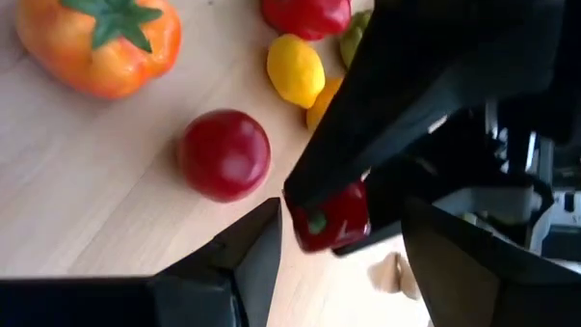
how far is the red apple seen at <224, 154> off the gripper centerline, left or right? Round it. Left: 7 centimeters
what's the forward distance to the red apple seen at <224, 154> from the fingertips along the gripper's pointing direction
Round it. 11 centimeters
